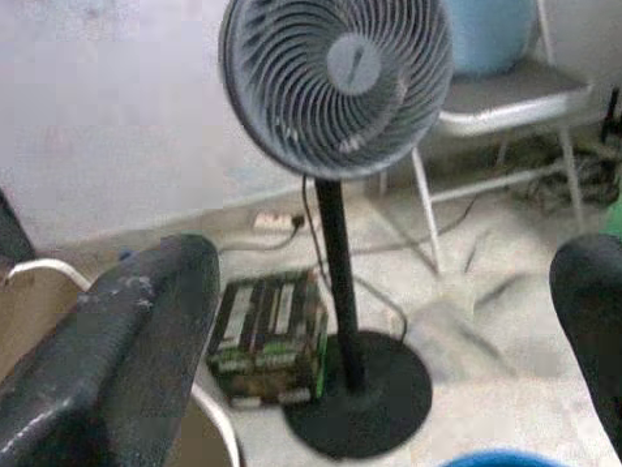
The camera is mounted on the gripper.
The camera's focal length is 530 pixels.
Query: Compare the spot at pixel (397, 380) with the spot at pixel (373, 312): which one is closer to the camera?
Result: the spot at pixel (397, 380)
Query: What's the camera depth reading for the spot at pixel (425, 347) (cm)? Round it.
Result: 106 centimeters
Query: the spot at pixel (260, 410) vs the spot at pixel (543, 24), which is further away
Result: the spot at pixel (543, 24)
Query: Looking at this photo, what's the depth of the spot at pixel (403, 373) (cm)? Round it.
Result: 100 centimeters
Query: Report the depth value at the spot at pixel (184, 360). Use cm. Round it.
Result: 8 centimeters
